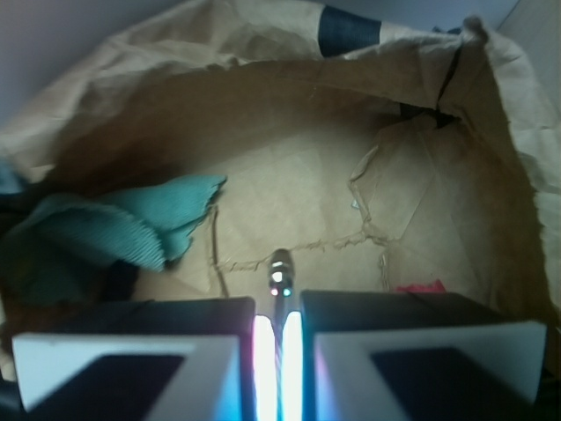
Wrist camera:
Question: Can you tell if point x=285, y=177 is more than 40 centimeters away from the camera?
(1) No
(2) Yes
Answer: 1

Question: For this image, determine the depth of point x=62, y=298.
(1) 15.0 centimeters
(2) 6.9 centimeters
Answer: 1

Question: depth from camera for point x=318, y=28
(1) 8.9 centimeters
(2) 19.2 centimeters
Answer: 1

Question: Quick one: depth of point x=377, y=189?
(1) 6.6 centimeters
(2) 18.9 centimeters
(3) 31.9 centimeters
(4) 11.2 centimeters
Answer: 2

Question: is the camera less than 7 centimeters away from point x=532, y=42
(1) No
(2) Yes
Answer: 1

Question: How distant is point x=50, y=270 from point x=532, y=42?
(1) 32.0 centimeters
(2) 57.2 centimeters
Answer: 1

